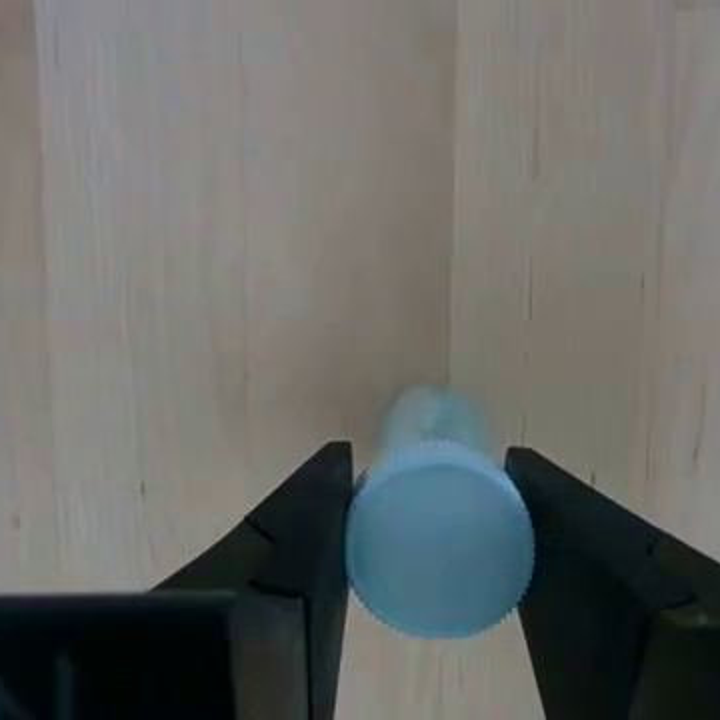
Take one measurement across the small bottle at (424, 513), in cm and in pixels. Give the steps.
Physical size ≈ 2.3 cm
Opposite edges: (349, 513), (529, 513)
Size in pixels = 529 - 349 = 180 px
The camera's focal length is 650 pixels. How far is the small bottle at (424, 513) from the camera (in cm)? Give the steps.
Distance = focal length * physical size / size in pixels = 650 * 2.3 / 180 = 8.3 cm
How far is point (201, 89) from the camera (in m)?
0.142
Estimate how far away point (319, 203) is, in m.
0.144
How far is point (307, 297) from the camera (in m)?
0.146
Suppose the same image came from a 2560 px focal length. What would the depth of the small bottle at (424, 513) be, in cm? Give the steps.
Distance = focal length * physical size / size in pixels = 2560 * 2.3 / 180 = 32.7 cm
